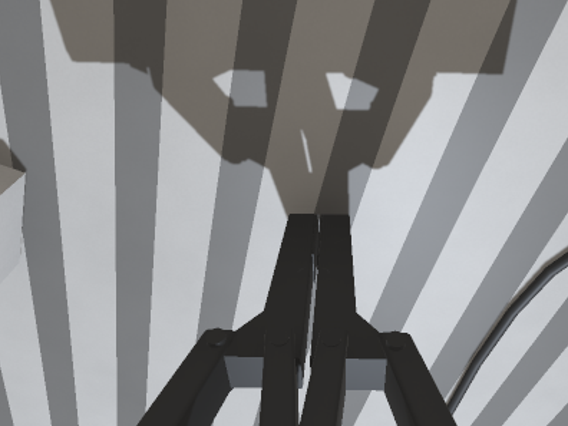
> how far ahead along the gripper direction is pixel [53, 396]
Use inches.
0.2
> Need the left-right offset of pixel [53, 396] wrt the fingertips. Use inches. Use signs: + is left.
5.2
